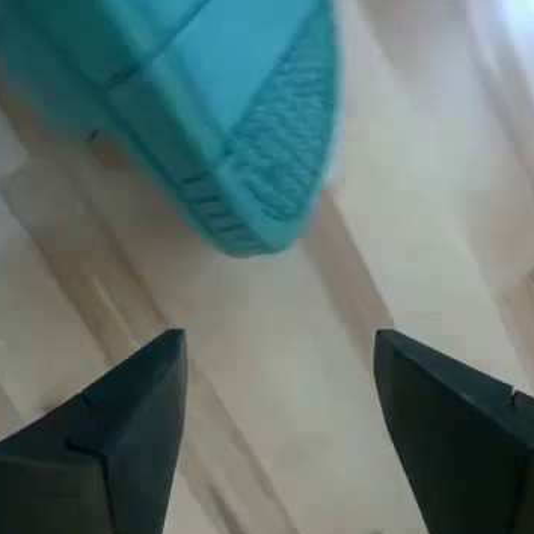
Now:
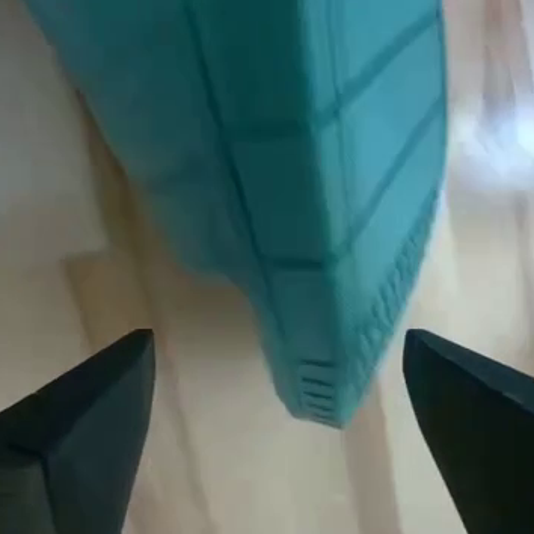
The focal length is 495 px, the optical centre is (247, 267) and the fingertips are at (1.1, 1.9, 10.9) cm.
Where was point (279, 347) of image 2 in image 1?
[172, 190]
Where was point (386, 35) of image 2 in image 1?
out of view
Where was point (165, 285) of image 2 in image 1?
[87, 172]
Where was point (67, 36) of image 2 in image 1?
out of view
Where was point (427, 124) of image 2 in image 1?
out of view
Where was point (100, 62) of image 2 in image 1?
out of view
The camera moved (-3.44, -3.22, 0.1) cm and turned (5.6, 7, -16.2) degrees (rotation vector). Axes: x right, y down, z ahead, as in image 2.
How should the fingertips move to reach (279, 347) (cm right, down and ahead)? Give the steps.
In image 1: (172, 190)
Lens distortion: small
Corrected for the turn = (172, 190) rotated by (-5.6, -7, 16.2) degrees = (129, 211)
Parallax in x = 129 − 279 = -150 px
Pixels from centre = 129 − 247 = -118 px
Depth = (focal length × move right − pixels from centre × move ahead) / parallax = (495 × (-3.44) − (-118) × 0.1) / (-150) = (-1702.8 − (-11.8)) / (-150) = -1691 / (-150) = 11.3 cm
Right of the camera = (x − centre x) × depth / focal length = (279 − 247) × 11.3 / 495 = 0.7 cm
Down from the camera = (y − centre y) × depth / focal length = (347 − 267) × 11.3 / 495 = 1.8 cm
Offset = (right, down, depth) − fingertips = (0.7, 1.8, 11.3) − (1.1, 1.9, 10.9) = (-0.4, -0.1, 0.4) cm
Is that point where the fingertips would close? yes
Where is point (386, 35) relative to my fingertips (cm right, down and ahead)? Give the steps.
In image 1: out of view, so can't triangulate
Depth by eye ≈ 10.0 cm
Right of the camera = (x − centre x) × depth / focal length = (386 − 247) × 10.0 / 495 = 2.8 cm
Down from the camera = (y − centre y) × depth / focal length = (35 − 267) × 10.0 / 495 = -4.7 cm
Offset = (right, down, depth) − fingertips = (2.8, -4.7, 10.0) − (1.1, 1.9, 10.9) = (1.7, -6.6, -0.9) cm
Is that point where the fingertips would close? no
